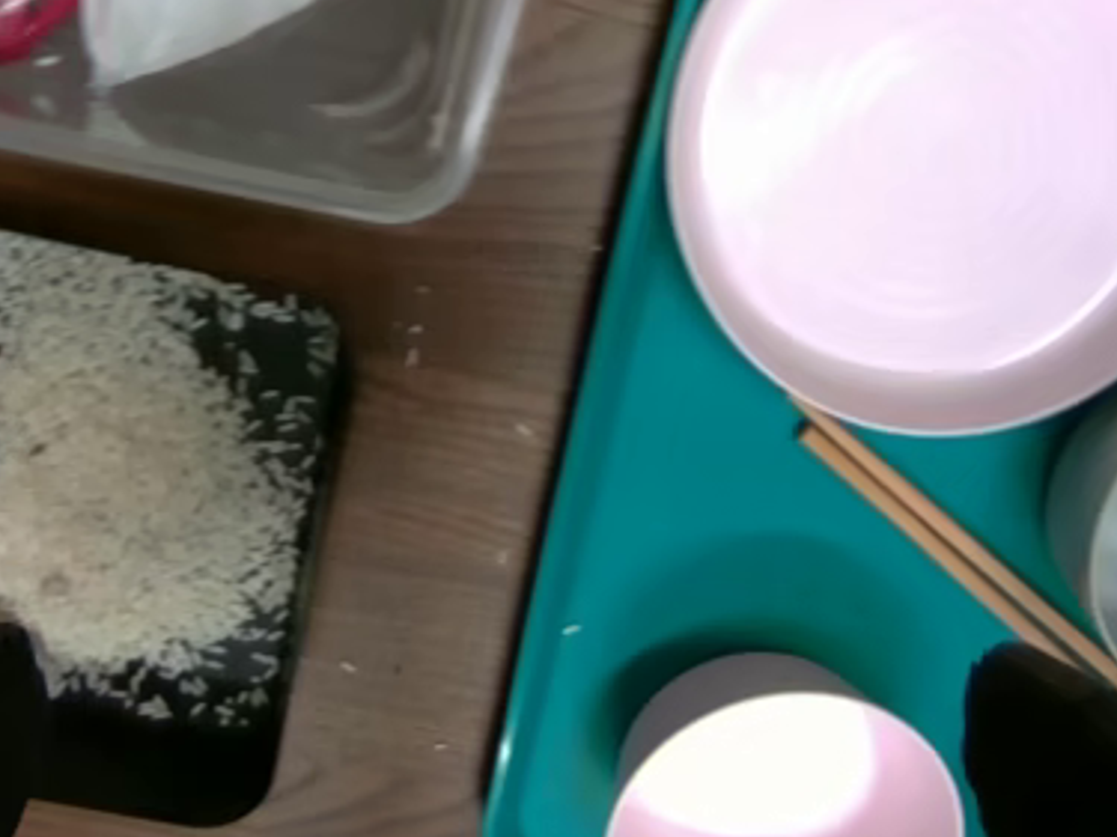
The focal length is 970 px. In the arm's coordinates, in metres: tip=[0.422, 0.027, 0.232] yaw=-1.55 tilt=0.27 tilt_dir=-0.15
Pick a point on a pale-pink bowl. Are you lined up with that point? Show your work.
Pale-pink bowl: pixel (966, 135)
Where the gripper would land: (475, 304)
Offset right in the image ≈ 0.162 m
Offset up in the image ≈ 0.058 m
Image right, in the arm's axes = (cos(yaw), sin(yaw)) = (cos(-1.55), sin(-1.55)) = (0.021, -1.000)
Image up, in the arm's axes = (-sin(yaw), cos(yaw)) = (1.000, 0.021)
Move = offset right × image right + offset up × image up = 0.162 × (0.021, -1.000) + 0.058 × (1.000, 0.021) = (0.061, -0.161) m
New position = tip + move = (0.422, 0.027) + (0.061, -0.161) = (0.483, -0.134) m
Distance to move = √(0.061² + (-0.161)²) = 0.172 m
Lined up (within 0.02 m)? 0.172 ≥ 0.02, so no
